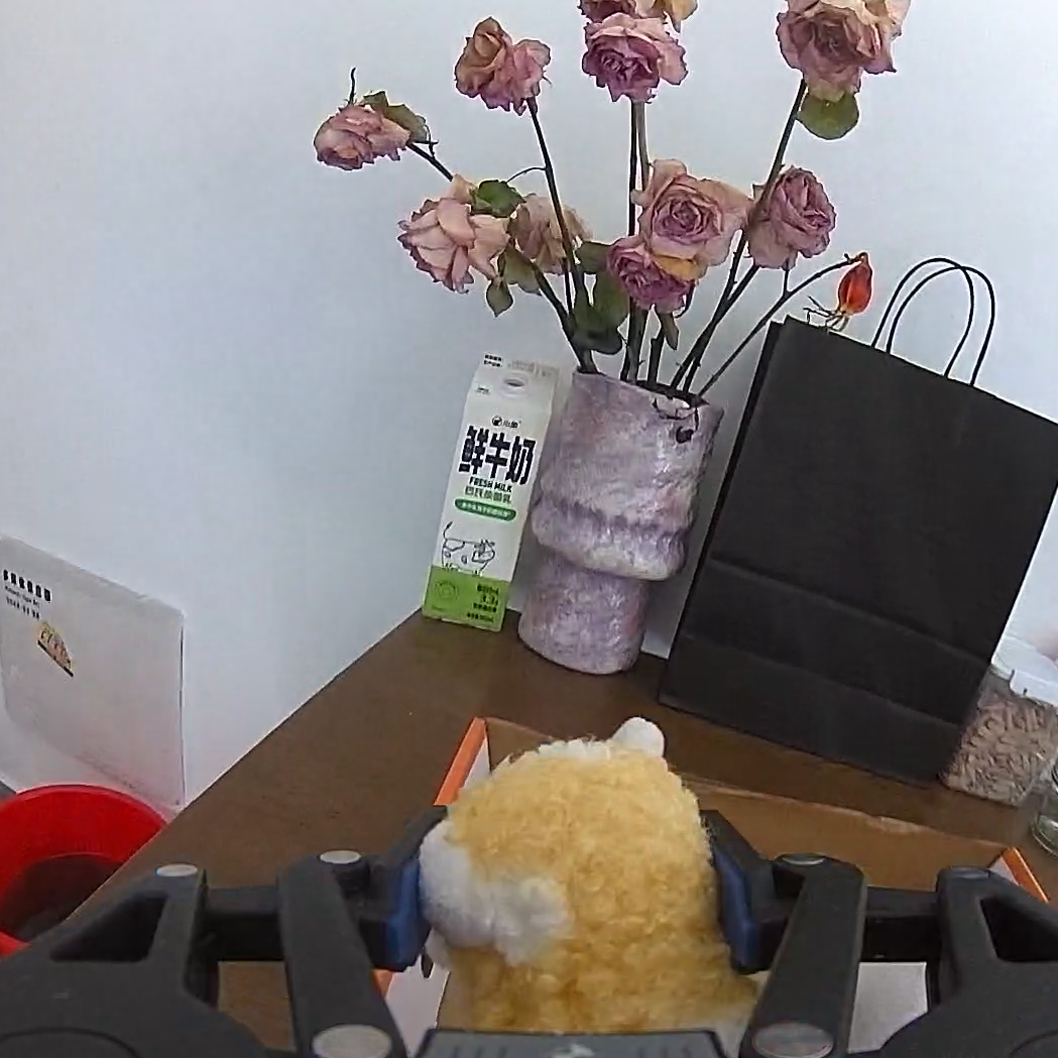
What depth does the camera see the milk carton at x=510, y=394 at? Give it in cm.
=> About 60.0 cm.
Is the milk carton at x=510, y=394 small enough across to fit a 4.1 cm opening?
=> no
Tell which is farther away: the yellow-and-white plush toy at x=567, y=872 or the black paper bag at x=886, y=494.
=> The black paper bag sits farther back.
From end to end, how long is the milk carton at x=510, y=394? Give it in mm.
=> My estimate is 235 mm.
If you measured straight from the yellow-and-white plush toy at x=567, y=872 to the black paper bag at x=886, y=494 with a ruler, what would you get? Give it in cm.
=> It's about 52.1 cm.
